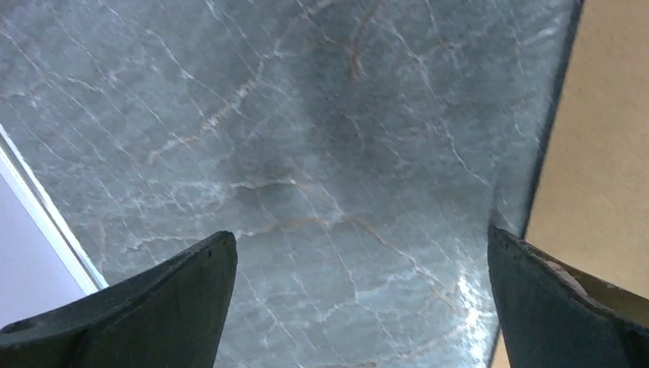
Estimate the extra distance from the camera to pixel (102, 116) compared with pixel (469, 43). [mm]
48 mm.

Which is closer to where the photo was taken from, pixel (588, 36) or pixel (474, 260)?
Pixel (588, 36).

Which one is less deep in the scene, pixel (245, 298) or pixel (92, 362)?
Pixel (92, 362).

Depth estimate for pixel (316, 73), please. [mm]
134 mm.

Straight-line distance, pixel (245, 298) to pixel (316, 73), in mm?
108 mm.

